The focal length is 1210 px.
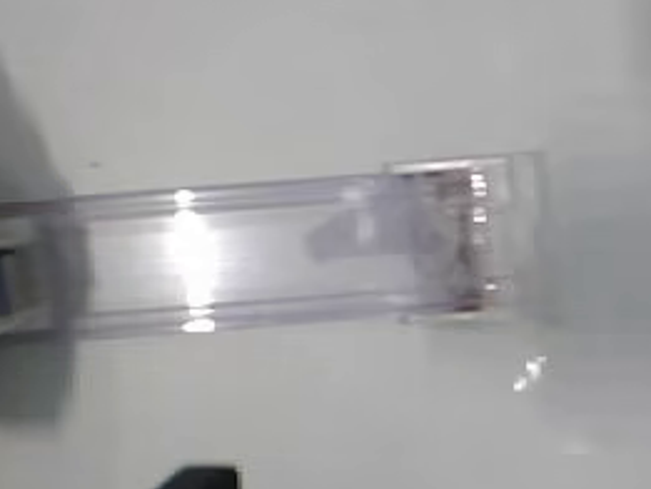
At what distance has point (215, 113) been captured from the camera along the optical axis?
11.60 inches

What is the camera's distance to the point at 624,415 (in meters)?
0.29

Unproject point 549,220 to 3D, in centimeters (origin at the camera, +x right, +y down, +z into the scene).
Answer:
(5.3, -0.6, 28.6)

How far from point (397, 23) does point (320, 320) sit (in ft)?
0.24

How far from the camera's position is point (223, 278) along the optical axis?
298 millimetres

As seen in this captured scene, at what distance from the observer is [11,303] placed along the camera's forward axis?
282mm

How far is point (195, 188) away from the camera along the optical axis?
0.974 ft

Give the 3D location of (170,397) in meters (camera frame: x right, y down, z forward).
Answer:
(-0.037, 0.037, 0.303)

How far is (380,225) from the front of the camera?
0.29 meters

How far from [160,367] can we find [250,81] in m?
0.07

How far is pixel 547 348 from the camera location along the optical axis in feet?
0.95

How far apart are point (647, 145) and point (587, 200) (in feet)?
0.06

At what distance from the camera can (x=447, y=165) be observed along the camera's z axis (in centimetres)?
28.8

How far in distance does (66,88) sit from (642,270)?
14.2 cm

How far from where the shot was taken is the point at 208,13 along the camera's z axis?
11.53 inches

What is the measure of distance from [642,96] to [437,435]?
0.312ft

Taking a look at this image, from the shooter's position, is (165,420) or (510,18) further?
(165,420)

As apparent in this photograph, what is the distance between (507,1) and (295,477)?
0.12 meters

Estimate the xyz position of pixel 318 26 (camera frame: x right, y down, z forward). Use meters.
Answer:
(-0.001, -0.051, 0.289)
